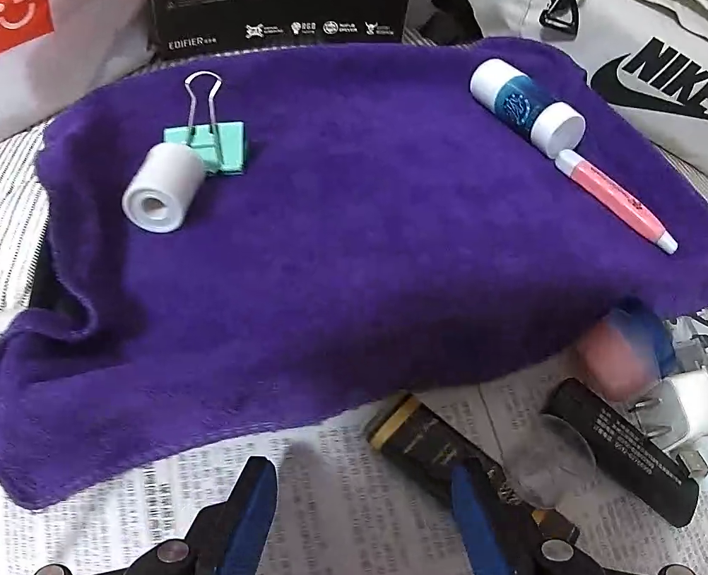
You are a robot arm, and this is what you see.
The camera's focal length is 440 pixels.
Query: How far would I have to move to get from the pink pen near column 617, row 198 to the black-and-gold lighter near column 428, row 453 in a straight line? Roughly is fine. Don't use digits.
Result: nineteen centimetres
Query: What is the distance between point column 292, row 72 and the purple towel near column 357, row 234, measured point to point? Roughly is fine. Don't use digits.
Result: thirteen centimetres
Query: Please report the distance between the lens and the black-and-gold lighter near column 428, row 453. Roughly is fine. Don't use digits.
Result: thirteen centimetres
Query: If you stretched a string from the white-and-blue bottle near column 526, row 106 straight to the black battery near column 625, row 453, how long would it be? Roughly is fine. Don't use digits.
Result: twenty centimetres
